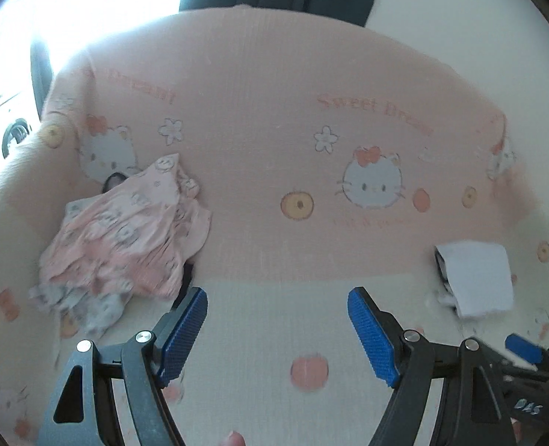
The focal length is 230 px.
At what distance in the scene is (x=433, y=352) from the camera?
5.8 cm

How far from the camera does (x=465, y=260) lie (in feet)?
1.224

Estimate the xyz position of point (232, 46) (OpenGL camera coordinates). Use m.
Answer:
(-0.083, 0.342, -0.334)

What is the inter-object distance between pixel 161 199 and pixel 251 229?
17.8cm

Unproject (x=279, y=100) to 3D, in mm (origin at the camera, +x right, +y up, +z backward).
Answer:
(8, 245, -408)

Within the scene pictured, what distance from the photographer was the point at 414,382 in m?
0.047

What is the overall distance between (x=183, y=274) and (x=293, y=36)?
1.610 feet

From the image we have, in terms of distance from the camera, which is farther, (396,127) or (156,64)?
(396,127)

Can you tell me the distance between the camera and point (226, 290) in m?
0.346

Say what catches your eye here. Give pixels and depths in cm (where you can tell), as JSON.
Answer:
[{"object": "bed cover", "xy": [281, 140], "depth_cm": 44.5}, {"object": "folded white garment", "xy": [478, 277]}, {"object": "bright window", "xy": [77, 18]}]

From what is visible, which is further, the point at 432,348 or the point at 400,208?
the point at 400,208

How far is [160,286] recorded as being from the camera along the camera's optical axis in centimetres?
31.9

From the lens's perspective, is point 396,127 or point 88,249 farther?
point 396,127

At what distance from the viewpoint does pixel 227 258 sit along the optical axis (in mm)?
386

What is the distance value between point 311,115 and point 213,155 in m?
0.218

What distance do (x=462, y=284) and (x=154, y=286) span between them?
0.590 m

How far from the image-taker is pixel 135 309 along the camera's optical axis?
0.295 meters

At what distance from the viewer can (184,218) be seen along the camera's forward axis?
383 millimetres
